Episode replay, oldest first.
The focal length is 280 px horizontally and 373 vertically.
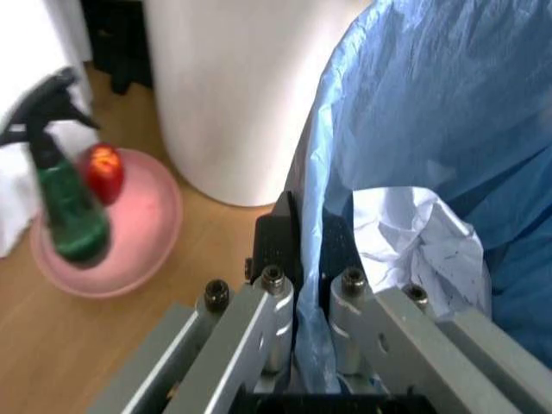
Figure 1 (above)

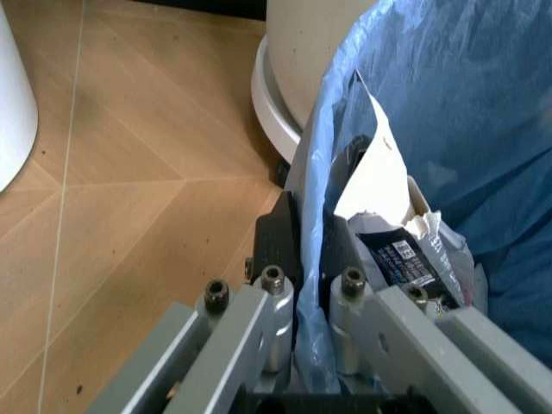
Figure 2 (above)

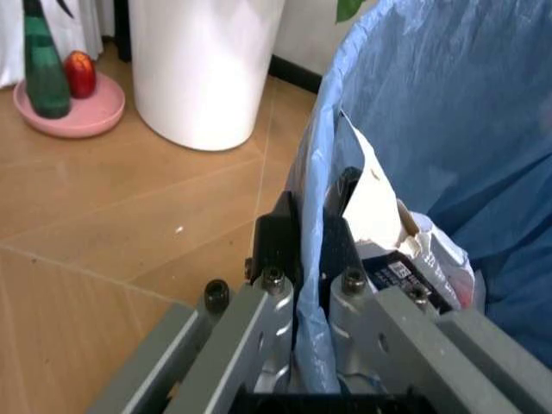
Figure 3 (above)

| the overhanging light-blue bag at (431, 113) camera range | 0.185 m |
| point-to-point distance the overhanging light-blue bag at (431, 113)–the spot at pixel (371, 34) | 0.077 m |
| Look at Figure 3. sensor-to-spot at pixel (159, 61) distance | 0.593 m |
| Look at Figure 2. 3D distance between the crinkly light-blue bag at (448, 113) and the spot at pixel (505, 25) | 0.046 m |
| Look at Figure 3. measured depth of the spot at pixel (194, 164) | 0.668 m |
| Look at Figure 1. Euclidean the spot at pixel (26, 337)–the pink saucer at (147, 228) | 0.181 m |
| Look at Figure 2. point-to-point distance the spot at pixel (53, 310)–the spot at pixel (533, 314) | 0.529 m |
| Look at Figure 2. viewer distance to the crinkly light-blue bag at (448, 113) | 0.186 m |
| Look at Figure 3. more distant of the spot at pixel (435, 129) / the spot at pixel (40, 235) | the spot at pixel (40, 235) |
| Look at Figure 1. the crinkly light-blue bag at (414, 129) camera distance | 0.196 m |
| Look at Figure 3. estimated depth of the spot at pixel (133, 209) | 0.541 m |
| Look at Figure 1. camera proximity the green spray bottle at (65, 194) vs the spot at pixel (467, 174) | the spot at pixel (467, 174) |
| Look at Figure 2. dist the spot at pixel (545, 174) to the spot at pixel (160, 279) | 0.459 m |
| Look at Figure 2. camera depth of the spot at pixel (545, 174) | 0.179 m |
